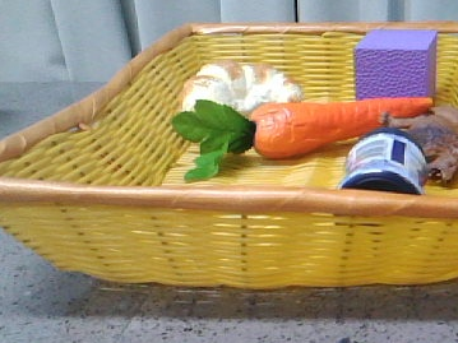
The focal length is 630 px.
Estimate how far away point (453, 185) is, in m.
0.415
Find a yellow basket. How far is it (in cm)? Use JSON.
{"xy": [276, 236], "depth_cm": 26.4}
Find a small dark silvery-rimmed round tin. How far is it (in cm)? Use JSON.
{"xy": [385, 161], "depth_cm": 31.9}
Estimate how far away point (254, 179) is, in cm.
43.8
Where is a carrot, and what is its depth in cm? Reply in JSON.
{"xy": [332, 125], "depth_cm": 45.7}
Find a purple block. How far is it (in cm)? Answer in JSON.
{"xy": [396, 64], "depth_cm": 49.5}
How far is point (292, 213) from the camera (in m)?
0.253
